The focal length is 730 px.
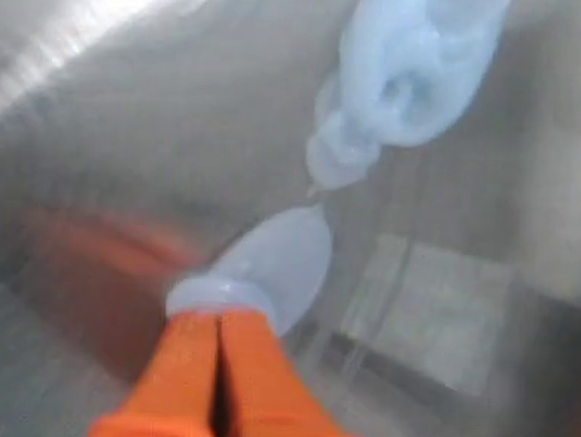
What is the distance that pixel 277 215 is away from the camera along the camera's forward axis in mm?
125

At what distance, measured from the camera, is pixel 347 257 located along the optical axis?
0.131 m

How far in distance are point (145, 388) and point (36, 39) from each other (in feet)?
0.173

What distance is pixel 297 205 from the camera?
0.125 m

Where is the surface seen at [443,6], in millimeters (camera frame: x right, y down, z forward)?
(25, -35, 124)

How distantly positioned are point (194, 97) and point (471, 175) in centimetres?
5.3

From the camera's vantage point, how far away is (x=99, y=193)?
113 millimetres

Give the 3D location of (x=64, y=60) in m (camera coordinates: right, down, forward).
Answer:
(-0.034, -0.024, 0.106)

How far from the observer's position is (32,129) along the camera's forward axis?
0.351ft

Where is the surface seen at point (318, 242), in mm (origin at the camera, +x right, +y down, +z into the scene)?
(5, 4, 128)

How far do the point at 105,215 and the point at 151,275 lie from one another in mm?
13

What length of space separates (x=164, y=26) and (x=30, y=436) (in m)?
0.070

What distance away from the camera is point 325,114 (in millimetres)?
123

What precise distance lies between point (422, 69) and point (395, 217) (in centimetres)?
2.6

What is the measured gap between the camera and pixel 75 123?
10.9 cm

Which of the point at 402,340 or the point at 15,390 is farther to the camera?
the point at 402,340

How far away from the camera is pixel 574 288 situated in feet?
0.485

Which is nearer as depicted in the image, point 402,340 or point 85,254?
point 85,254

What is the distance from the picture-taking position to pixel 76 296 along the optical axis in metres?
0.116

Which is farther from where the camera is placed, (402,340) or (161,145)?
(402,340)
